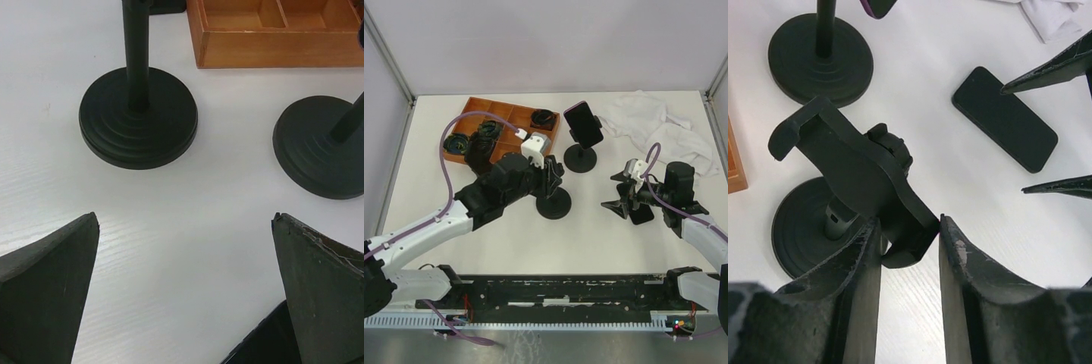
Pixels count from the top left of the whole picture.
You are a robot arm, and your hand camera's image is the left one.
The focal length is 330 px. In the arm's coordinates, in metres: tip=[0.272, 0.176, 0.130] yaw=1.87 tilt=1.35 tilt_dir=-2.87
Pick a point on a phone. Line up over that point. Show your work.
Phone: at (263, 345)
Spot straight below the gripper: (167, 272)
Error right in the picture ≈ 0.071 m
Error up in the picture ≈ -0.051 m
Picture right, in the arm's axes = (cos(yaw), sin(yaw)) = (cos(1.87), sin(1.87)) = (-0.295, 0.956)
Picture up, in the arm's axes = (-sin(yaw), cos(yaw)) = (-0.956, -0.295)
Move = error right × picture right + error up × picture up = 0.071 × (-0.295, 0.956) + (-0.051) × (-0.956, -0.295) = (0.028, 0.083) m
Target = tip + move = (0.272, 0.176) + (0.028, 0.083) = (0.300, 0.259) m
Length of the move = √(0.028² + 0.083²) = 0.088 m
Already lined up (within 0.02 m)? 0.088 ≥ 0.02, so no
